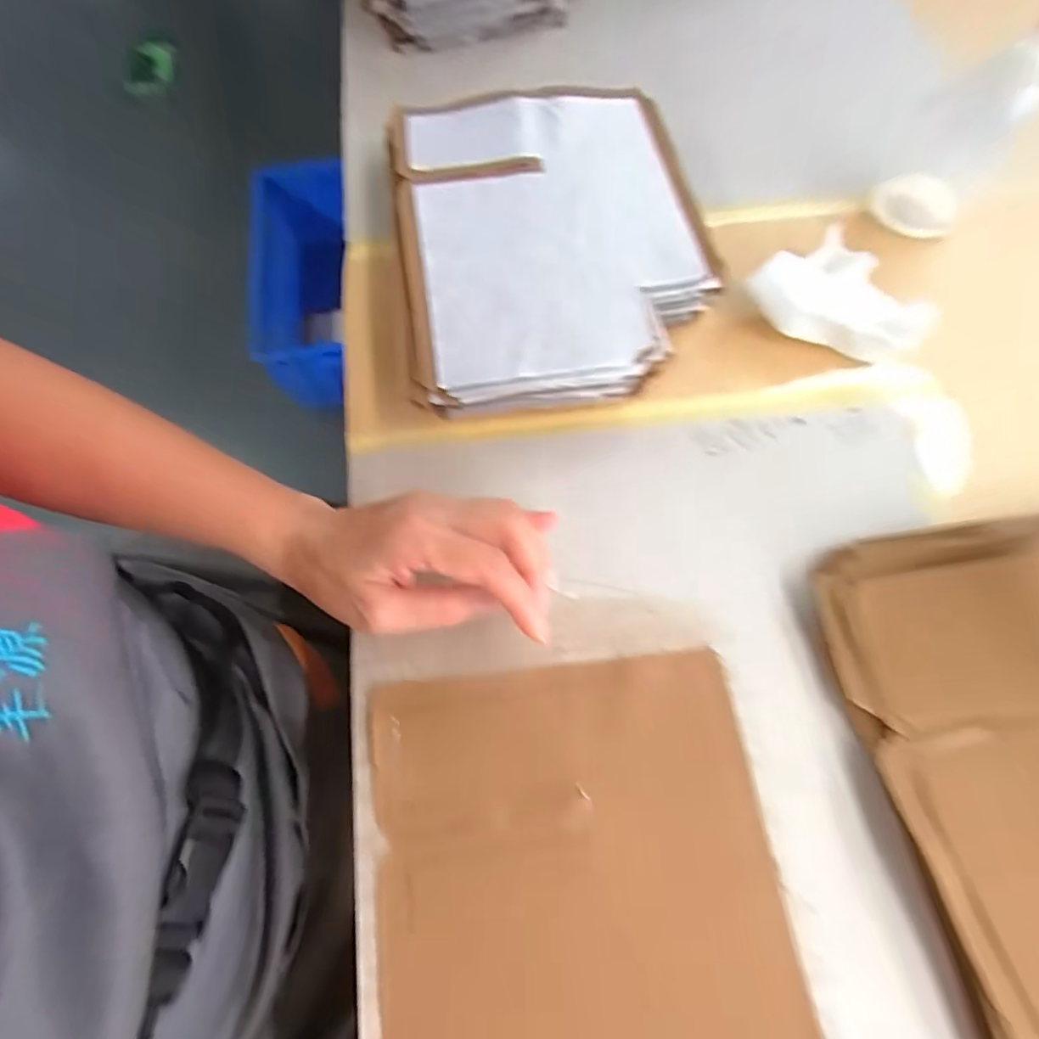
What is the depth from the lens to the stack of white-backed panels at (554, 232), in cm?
37.8
